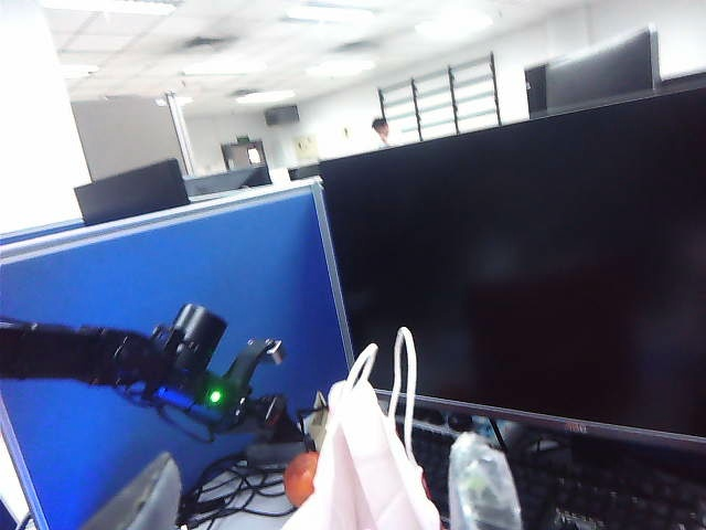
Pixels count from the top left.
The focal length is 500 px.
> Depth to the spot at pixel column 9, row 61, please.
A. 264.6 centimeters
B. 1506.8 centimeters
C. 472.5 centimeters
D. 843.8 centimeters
A.
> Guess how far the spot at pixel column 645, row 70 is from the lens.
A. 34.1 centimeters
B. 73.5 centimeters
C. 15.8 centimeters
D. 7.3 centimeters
B.
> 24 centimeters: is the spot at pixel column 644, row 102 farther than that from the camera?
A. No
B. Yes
B.
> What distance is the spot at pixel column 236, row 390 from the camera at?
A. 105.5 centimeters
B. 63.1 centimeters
B.
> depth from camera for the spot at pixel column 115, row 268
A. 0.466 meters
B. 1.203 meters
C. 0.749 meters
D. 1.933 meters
C.
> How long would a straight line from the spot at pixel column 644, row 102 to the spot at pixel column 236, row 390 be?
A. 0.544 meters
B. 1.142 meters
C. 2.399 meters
A.
